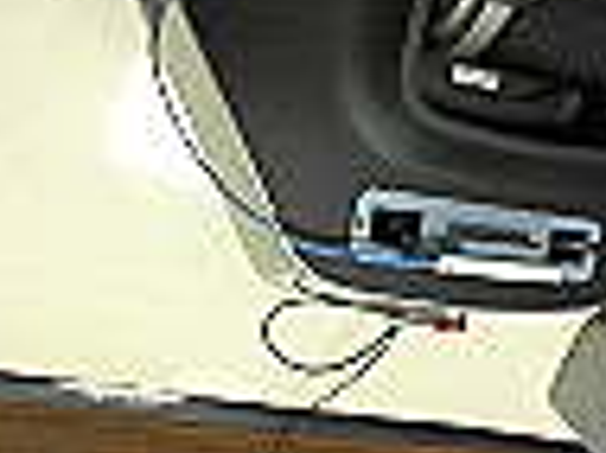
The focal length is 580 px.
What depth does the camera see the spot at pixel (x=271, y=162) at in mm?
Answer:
Somewhere near 392 mm.
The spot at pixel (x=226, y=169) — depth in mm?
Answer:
It's about 444 mm away.
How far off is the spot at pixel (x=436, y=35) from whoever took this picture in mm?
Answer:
Close to 355 mm.
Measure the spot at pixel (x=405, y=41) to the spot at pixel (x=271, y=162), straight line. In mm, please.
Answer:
Straight line: 117 mm.
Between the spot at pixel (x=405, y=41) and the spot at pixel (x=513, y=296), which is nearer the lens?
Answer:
The spot at pixel (x=405, y=41) is the nearer one.
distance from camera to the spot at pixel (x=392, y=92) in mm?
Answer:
Its depth is about 382 mm.
